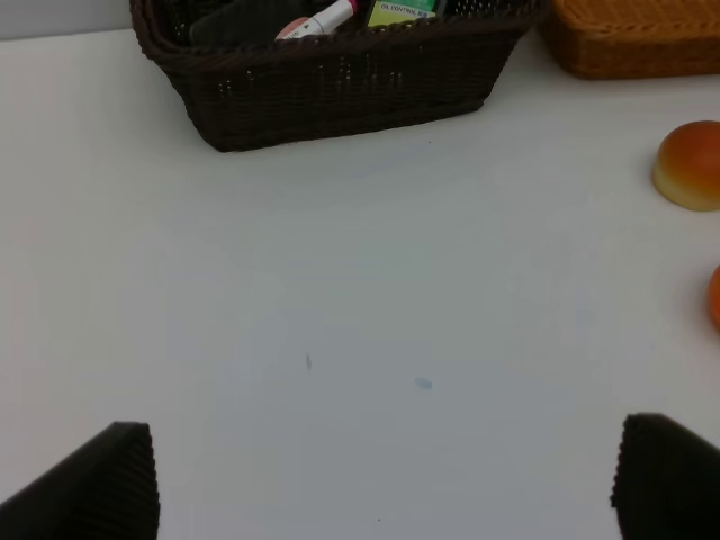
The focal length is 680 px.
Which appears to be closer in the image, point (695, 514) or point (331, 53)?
point (695, 514)

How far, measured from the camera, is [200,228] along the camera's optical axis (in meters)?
0.485

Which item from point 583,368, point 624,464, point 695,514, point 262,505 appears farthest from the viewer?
point 583,368

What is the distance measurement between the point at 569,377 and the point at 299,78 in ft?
0.895

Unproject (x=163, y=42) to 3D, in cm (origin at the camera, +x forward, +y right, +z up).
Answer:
(44.5, -13.1, 15.0)

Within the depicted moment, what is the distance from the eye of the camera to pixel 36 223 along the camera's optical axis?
0.477 m

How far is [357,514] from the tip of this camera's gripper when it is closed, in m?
0.267

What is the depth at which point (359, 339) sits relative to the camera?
1.440 feet

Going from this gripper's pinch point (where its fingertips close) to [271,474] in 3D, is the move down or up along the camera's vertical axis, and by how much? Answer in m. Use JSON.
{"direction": "down", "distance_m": 0.081}

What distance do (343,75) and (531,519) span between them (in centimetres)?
31.9

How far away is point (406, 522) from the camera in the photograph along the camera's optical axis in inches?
14.59

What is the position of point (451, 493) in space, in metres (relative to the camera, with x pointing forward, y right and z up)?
(0.382, 0.048, -0.122)

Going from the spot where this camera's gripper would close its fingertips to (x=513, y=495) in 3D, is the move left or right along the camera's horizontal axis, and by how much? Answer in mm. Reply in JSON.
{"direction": "right", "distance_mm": 79}

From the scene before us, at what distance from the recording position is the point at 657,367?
17.33 inches

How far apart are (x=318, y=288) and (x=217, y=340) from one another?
75mm

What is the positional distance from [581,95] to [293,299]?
0.332m

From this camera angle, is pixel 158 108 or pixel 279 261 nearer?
pixel 279 261

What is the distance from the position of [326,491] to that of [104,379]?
0.490 ft

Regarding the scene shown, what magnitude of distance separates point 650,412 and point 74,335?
14.06 inches

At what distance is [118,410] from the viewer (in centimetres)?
39.9

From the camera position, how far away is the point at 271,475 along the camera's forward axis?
38.2 cm

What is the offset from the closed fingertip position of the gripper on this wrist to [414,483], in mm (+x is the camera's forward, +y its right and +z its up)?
(260, 24, -87)

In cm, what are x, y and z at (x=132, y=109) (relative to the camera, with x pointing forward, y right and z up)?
(55.4, -18.8, 13.3)

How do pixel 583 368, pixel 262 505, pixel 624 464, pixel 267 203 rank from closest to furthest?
pixel 624 464 → pixel 262 505 → pixel 583 368 → pixel 267 203

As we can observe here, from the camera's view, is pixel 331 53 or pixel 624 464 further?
pixel 331 53

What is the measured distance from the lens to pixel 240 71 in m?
0.461

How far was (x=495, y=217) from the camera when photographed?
1.677 feet
